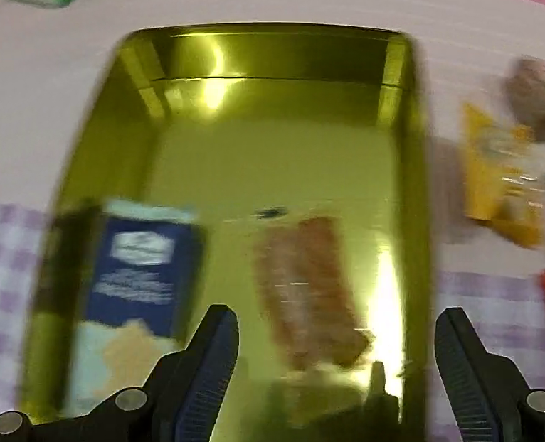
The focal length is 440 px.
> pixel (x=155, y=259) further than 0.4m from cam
No.
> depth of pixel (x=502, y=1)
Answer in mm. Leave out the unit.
290
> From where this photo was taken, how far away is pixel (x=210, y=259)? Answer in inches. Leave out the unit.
9
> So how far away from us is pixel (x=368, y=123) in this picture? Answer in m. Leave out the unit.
0.25
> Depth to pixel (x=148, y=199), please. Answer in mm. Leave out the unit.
247
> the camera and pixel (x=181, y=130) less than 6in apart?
No.
